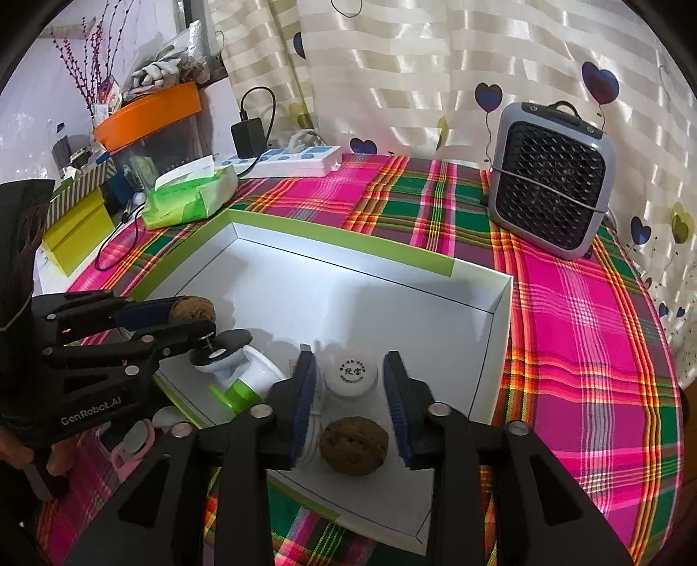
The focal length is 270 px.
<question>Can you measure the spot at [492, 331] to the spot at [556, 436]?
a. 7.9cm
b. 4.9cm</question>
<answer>a</answer>
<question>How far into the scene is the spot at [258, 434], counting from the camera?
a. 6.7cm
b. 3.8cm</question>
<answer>a</answer>
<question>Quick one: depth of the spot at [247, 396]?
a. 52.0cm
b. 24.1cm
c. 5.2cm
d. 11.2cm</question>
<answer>d</answer>
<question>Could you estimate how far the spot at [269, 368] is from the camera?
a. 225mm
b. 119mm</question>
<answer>b</answer>
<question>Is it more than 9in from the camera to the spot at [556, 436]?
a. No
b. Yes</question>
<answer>a</answer>
